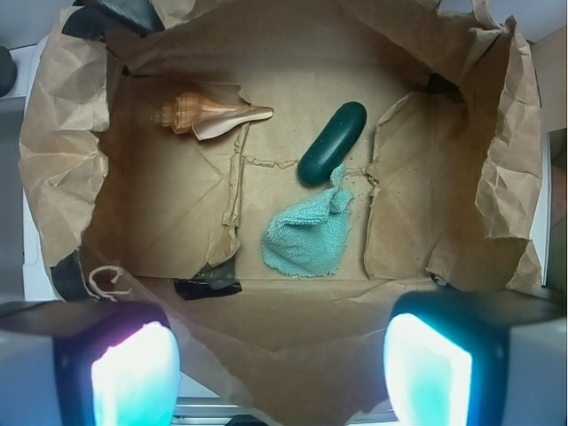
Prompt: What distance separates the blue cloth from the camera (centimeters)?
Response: 19.5 centimetres

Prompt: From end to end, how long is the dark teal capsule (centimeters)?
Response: 7.1 centimetres

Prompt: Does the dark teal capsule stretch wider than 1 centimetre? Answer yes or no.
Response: Yes

